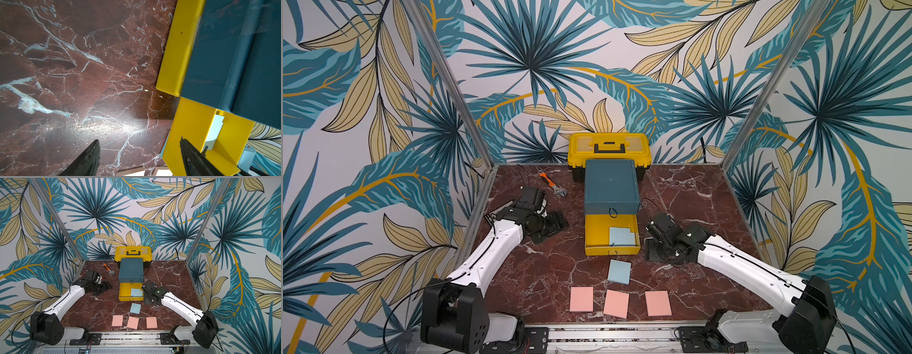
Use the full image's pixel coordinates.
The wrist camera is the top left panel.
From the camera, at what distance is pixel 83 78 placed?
174mm

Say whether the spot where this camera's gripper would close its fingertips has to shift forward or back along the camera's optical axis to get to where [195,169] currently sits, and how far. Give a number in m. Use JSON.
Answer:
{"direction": "back", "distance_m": 0.026}

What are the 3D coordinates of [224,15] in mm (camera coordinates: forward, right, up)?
(137, 118, 95)

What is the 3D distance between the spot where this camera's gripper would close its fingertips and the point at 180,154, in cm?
10.5

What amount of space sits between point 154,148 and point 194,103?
19.5 cm

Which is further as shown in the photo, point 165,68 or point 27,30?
point 165,68

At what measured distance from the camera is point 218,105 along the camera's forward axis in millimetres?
121

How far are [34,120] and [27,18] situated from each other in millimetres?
137

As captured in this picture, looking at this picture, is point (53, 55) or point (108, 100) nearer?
point (53, 55)

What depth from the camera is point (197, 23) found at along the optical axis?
172 millimetres

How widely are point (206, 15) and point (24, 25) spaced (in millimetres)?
269

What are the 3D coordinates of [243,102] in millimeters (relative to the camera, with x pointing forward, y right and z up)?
(106, 112, -15)

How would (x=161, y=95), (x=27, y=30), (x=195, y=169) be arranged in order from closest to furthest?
(x=195, y=169) → (x=27, y=30) → (x=161, y=95)

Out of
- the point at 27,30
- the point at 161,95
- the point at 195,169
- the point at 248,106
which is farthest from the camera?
the point at 161,95

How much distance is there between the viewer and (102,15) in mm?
172

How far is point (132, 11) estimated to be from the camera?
7.61 inches

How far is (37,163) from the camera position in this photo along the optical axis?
164 mm

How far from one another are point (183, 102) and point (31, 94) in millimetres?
241

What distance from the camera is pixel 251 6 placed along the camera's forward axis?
4.46 inches

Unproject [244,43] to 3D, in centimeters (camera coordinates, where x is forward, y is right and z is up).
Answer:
(11.3, 12.1, 4.8)

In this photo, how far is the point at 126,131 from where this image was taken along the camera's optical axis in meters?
0.232

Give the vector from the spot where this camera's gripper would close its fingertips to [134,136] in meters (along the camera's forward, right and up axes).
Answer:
(0.149, -0.014, -0.064)

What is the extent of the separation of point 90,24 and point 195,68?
18.9 cm

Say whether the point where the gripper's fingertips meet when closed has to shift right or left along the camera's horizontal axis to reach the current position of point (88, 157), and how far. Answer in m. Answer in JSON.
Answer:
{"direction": "left", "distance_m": 0.039}

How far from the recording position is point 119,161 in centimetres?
23.6

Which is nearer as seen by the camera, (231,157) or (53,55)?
(53,55)

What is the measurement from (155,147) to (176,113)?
0.157m
